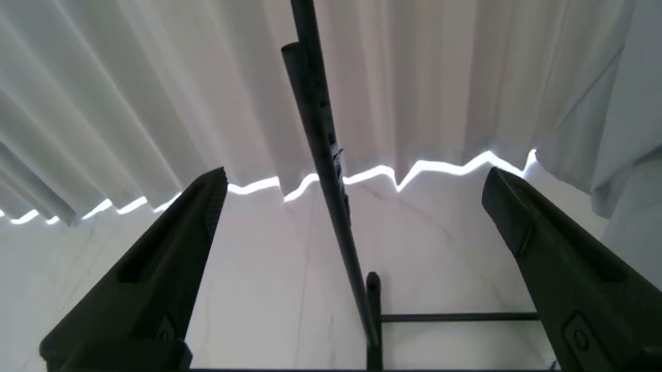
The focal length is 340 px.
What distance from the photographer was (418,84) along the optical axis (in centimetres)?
100.2

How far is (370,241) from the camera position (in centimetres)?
103.8

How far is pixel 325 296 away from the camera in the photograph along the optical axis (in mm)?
934

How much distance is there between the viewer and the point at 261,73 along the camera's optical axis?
981 millimetres

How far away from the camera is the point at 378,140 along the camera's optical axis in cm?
114.6

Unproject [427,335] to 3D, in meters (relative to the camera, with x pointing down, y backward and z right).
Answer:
(0.358, -0.812, 0.242)

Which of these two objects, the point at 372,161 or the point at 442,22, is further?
the point at 372,161

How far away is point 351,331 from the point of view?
85.4 centimetres

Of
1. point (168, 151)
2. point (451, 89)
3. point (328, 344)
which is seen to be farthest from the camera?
point (168, 151)

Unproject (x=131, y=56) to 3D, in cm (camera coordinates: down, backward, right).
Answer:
(-38.2, -96.7, -56.7)

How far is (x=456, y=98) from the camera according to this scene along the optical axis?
1017 millimetres

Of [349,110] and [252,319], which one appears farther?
[349,110]

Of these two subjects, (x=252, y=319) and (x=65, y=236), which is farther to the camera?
(x=65, y=236)

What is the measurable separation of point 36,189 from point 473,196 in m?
1.546

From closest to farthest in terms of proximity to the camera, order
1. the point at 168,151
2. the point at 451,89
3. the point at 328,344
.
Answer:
the point at 328,344, the point at 451,89, the point at 168,151

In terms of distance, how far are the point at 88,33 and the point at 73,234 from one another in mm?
772

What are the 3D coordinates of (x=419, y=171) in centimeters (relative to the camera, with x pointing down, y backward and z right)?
(-5.9, -119.1, 32.4)

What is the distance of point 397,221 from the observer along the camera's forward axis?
1072mm

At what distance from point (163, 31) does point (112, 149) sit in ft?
1.538

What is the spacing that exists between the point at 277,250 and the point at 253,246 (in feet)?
0.284

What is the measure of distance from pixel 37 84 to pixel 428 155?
1.245 m

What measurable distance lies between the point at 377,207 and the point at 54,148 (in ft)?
3.713

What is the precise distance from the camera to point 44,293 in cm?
109.4
